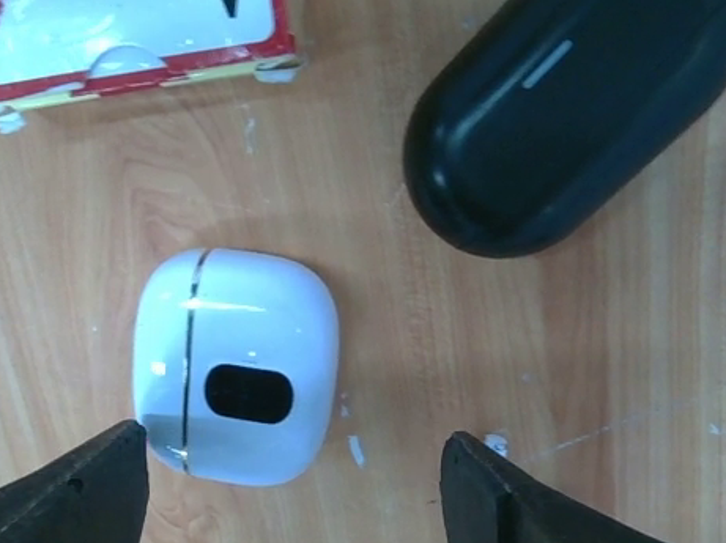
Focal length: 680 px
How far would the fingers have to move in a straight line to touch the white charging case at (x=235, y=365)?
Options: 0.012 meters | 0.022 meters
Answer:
0.022 meters
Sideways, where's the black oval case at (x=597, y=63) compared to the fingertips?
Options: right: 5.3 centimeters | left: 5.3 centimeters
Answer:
right: 5.3 centimeters
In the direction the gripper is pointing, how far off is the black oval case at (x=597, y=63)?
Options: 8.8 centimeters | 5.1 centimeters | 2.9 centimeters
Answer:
2.9 centimeters
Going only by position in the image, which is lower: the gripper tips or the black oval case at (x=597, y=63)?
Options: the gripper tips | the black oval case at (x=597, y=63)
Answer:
the gripper tips
